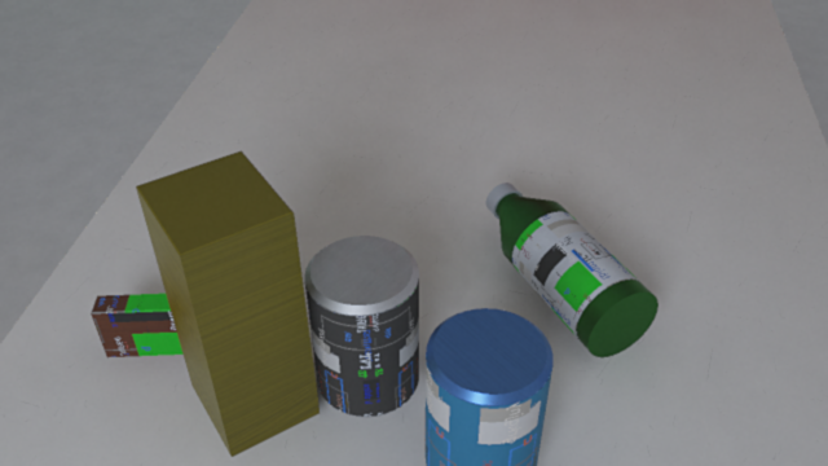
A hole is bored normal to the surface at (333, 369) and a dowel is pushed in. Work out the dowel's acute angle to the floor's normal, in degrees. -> 90
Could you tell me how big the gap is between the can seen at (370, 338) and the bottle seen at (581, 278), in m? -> 0.108
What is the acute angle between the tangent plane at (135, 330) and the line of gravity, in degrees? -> 0
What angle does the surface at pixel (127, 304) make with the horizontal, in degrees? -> 1
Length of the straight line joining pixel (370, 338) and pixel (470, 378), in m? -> 0.084
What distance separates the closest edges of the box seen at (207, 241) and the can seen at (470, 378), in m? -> 0.080
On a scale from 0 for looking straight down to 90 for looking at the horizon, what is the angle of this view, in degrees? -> 50
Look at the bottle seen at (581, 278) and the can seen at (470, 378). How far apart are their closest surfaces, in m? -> 0.075
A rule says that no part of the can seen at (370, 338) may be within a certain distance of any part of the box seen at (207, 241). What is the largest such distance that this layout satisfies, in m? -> 0.007
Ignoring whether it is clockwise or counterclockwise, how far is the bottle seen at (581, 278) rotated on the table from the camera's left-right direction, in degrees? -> 63
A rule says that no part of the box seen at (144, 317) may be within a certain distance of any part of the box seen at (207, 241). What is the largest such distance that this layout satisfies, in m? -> 0.025
